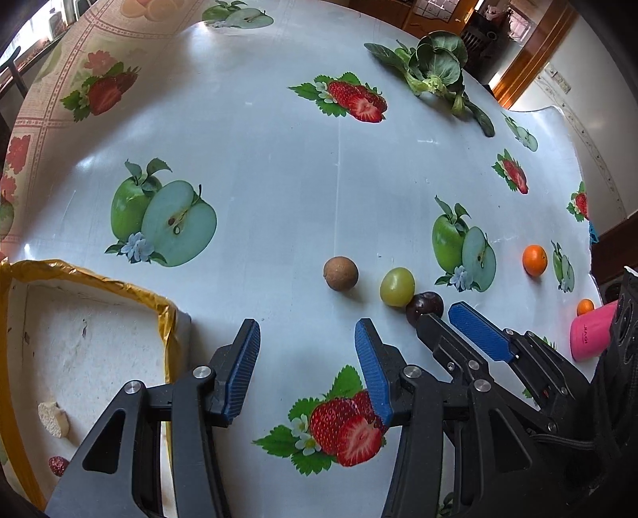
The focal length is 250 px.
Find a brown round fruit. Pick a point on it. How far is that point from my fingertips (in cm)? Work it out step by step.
Where the fingertips would meet: pixel (306, 325), depth ≈ 13.1 cm
Brown round fruit: pixel (339, 270), depth ≈ 14.3 cm
Ahead = object depth - fingertip depth = 14.3 - 13.1 = 1.2 cm
Right of the fingertips ≈ 1.9 cm
Down from the fingertips ≈ -3.0 cm
Distance = √(ahead² + right² + down²) = √(1.2² + 1.9² + (-3.0)²) = 3.7 cm
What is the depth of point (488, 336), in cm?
12.0
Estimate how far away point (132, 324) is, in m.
0.126
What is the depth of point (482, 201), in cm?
20.3
